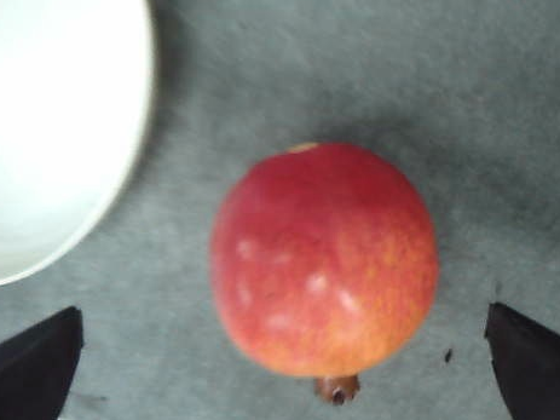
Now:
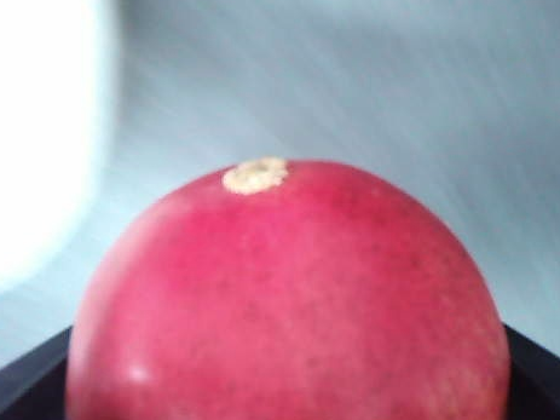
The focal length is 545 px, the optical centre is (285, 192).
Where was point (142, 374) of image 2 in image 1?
moved
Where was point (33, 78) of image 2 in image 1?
[96, 117]
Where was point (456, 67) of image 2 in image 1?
[361, 68]
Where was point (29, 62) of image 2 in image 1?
[94, 107]
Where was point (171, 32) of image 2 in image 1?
[183, 77]
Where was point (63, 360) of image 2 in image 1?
on the gripper
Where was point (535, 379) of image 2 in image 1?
on the gripper
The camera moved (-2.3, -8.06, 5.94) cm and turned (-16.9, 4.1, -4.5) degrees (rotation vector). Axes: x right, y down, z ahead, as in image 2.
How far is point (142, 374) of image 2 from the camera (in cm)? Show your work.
Same point in image 1: it moved, so can't triangulate
Depth ≈ 7.0 cm
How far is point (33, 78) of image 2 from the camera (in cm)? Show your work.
Same point in image 1: (96, 117)
Lens distortion: small
With the camera's turn undone = (96, 117) rotated by (16.9, -4.1, 4.5) degrees = (44, -83)
Parallax in y = -83 - 78 = -161 px
Pixels from centre = -83 - 192 = -275 px
Depth = (focal length · move down - pixels from centre · move ahead) / parallax = (545 · (-8.06) - (-275) · 5.94) / (-161) = (-4392.7 - (-1633.5)) / (-161) = -2759.2 / (-161) = 17.1 cm
